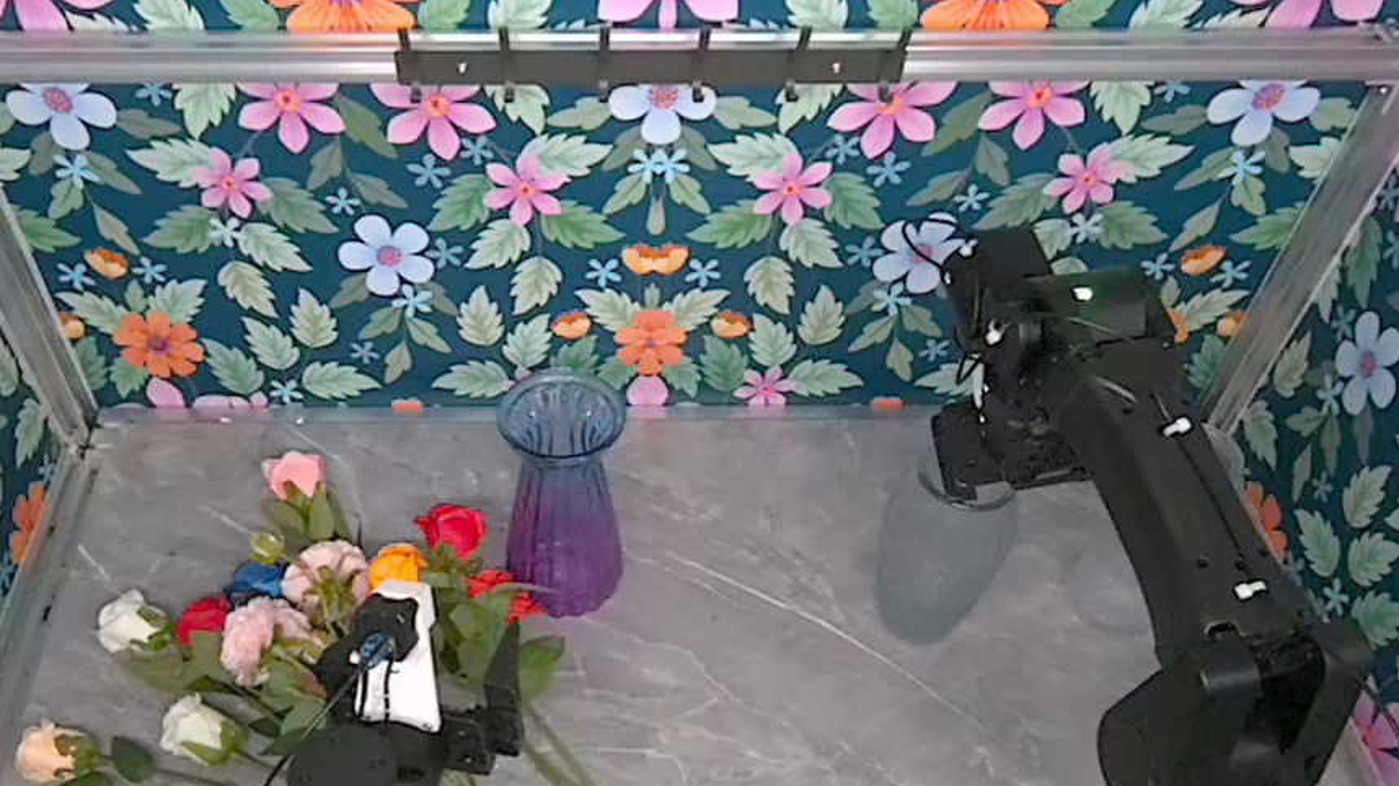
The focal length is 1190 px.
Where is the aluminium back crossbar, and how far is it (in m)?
(666, 62), 0.938 m
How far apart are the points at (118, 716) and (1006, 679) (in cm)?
76.2
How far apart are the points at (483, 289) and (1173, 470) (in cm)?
69.2
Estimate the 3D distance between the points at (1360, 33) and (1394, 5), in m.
0.029
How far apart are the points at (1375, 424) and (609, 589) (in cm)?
67.7
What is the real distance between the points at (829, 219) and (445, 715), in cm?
61.9
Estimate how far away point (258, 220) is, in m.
1.082
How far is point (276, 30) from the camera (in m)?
0.936
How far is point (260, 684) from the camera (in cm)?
98.6
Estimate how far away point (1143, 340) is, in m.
0.664
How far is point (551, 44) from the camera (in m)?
0.937
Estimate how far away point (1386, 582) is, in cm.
102.2
